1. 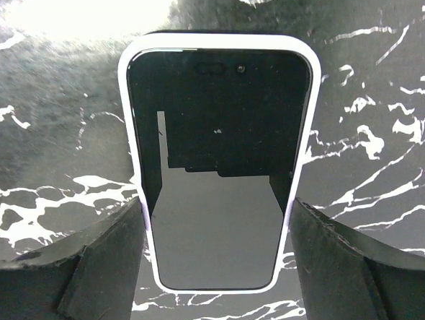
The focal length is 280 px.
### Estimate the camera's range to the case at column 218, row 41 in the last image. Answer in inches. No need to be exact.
4

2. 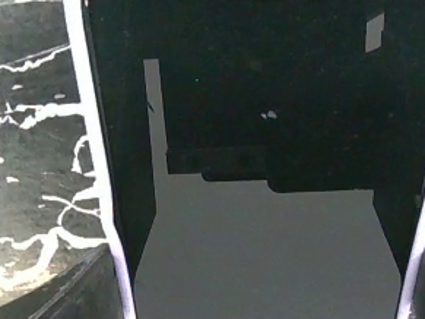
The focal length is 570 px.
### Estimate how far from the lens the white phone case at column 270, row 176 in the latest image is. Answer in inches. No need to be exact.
5

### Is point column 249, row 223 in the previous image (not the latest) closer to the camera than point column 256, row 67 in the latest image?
No

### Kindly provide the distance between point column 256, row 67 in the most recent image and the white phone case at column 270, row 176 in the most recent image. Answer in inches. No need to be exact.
1

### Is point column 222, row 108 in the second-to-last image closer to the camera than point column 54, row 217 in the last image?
Yes

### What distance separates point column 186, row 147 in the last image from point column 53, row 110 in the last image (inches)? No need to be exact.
4

